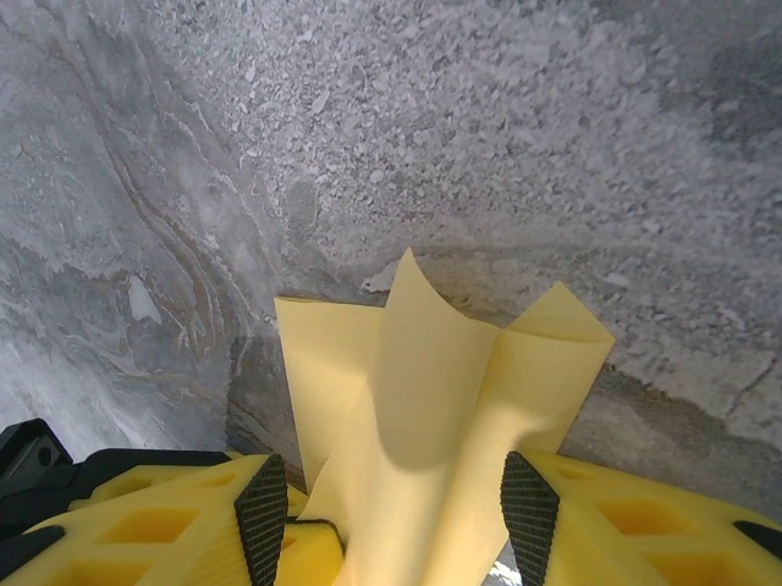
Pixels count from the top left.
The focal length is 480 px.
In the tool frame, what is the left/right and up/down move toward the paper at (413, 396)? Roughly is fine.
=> right 0.00 m, up 0.01 m
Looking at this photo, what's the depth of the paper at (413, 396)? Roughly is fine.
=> 0.10 m
